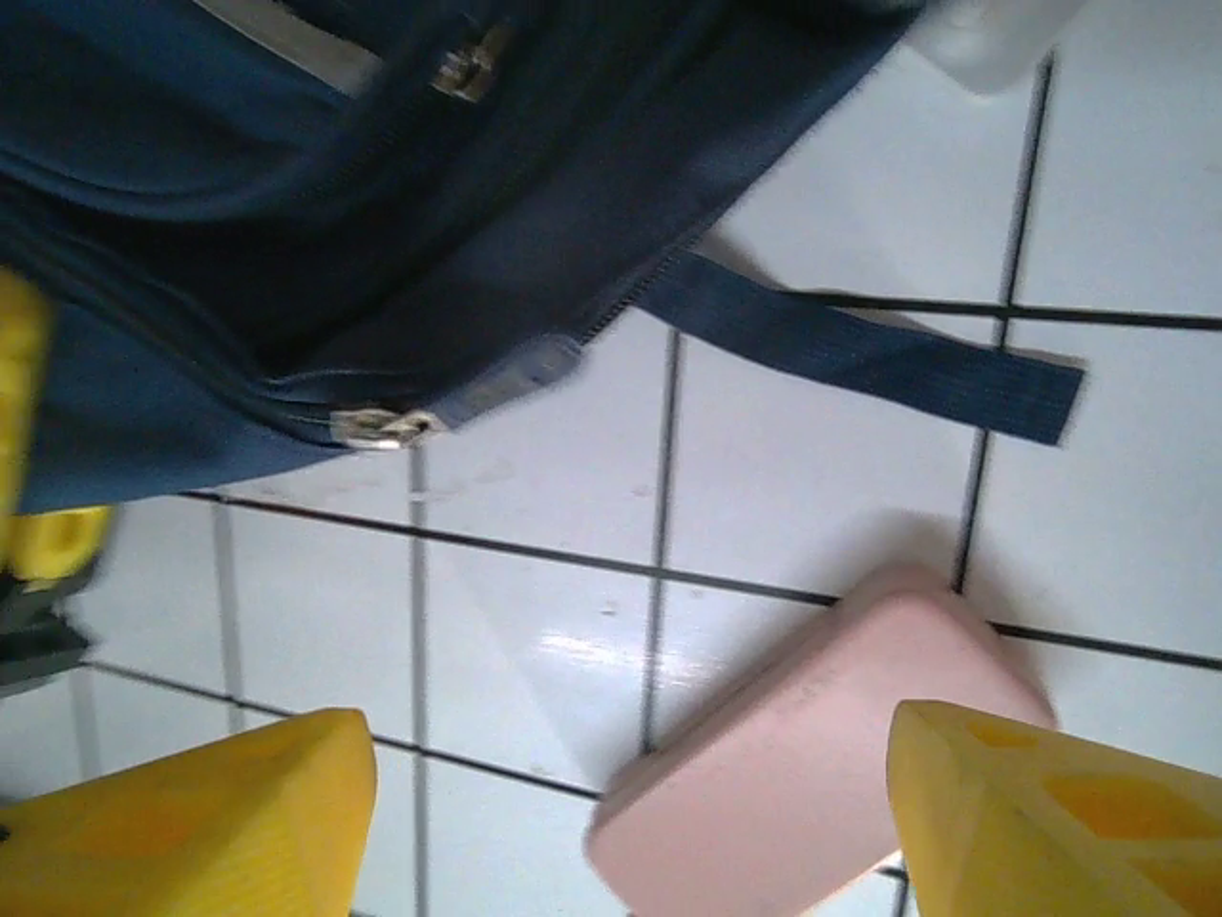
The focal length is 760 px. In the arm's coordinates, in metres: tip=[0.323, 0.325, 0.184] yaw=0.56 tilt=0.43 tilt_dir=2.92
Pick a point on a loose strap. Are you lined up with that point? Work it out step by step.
Loose strap: at (862, 352)
Going straight down, the gripper lands at: (780, 484)
Offset right in the picture ≈ 0.025 m
Offset up in the picture ≈ 0.043 m
Picture right, in the arm's axes = (cos(yaw), sin(yaw)) = (cos(0.56), sin(0.56)) = (0.847, 0.531)
Picture up, in the arm's axes = (-sin(yaw), cos(yaw)) = (-0.531, 0.847)
Move = offset right · picture right + offset up · picture up = 0.025 · (0.847, 0.531) + 0.043 · (-0.531, 0.847) = (-0.002, 0.050) m
Target = tip + move = (0.323, 0.325) + (-0.002, 0.050) = (0.321, 0.375) m
Distance to move = √((-0.002)² + 0.050²) = 0.050 m
Lined up (within 0.02 m)? 0.050 ≥ 0.02, so no
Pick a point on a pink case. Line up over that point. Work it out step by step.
Pink case: at (821, 763)
Going straight down, the gripper lands at: (780, 484)
Offset right in the picture ≈ 0.017 m
Offset up in the picture ≈ -0.086 m
Picture right, in the arm's axes = (cos(yaw), sin(yaw)) = (cos(0.56), sin(0.56)) = (0.847, 0.531)
Picture up, in the arm's axes = (-sin(yaw), cos(yaw)) = (-0.531, 0.847)
Move = offset right · picture right + offset up · picture up = 0.017 · (0.847, 0.531) + (-0.086) · (-0.531, 0.847) = (0.060, -0.064) m
Target = tip + move = (0.323, 0.325) + (0.060, -0.064) = (0.383, 0.261) m
Distance to move = √(0.060² + (-0.064)²) = 0.088 m
Lined up to begin with (within 0.02 m)? 0.088 ≥ 0.02, so no
